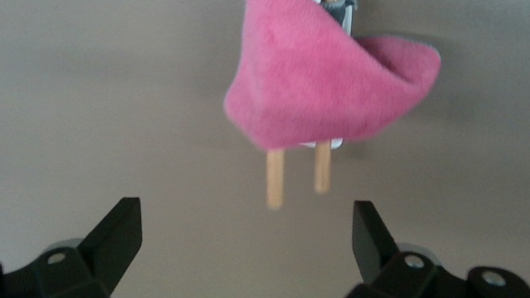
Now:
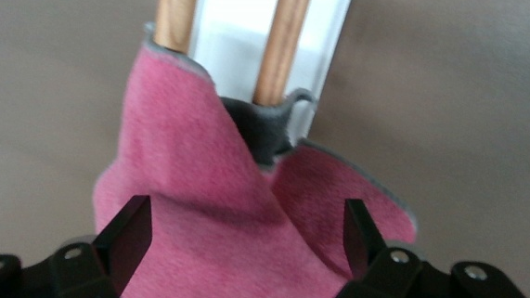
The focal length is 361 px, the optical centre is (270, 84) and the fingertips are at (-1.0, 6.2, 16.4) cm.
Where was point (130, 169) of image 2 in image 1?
[267, 51]
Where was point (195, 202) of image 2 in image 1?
[313, 51]
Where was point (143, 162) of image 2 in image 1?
[276, 42]
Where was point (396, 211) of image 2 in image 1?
[425, 48]
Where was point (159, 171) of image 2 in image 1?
[288, 41]
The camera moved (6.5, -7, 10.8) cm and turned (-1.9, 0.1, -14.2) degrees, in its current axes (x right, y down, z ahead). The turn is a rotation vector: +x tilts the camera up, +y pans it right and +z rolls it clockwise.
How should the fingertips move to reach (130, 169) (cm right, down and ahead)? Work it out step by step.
Same point in image 1: (267, 51)
Lens distortion: small
With the camera's turn undone = (267, 51) rotated by (1.9, -0.1, 14.2) degrees = (276, 39)
Disparity in x = 276 - 130 = 146 px
Pixels from centre = 276 - 270 = 6 px
Depth = (focal length × move right - pixels from centre × move ahead) / disparity = (361 × 6.5 - 6 × 10.8) / 146 = (2346.5 - 64.8) / 146 = 2281.7 / 146 = 15.6 cm
Right of the camera = (x - centre x) × depth / focal length = (130 - 270) × 15.6 / 361 = -6.0 cm
Down from the camera = (y - centre y) × depth / focal length = (169 - 84) × 15.6 / 361 = 3.7 cm
From the fingertips = (right, down, depth) - fingertips = (-6.0, 3.7, 15.6) - (-1.0, 6.2, 16.4) = (-5.0, -2.5, -0.8) cm
Would the fingertips close on that exact spot? no
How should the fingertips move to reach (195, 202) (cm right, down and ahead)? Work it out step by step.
Same point in image 1: (313, 51)
Lens distortion: small
With the camera's turn undone = (313, 51) rotated by (1.9, -0.1, 14.2) degrees = (321, 51)
Disparity in y = 51 - 202 = -151 px
Pixels from centre = 51 - 84 = -33 px
Depth = (focal length × move down - pixels from centre × move ahead) / disparity = (361 × (-7) - (-33) × 10.8) / (-151) = (-2527 - (-356.4)) / (-151) = -2170.6 / (-151) = 14.4 cm
Right of the camera = (x - centre x) × depth / focal length = (195 - 270) × 14.4 / 361 = -3.0 cm
Down from the camera = (y - centre y) × depth / focal length = (202 - 84) × 14.4 / 361 = 4.7 cm
From the fingertips = (right, down, depth) - fingertips = (-3.0, 4.7, 14.4) - (-1.0, 6.2, 16.4) = (-2.0, -1.5, -2.0) cm
Would the fingertips close on that exact spot? maybe
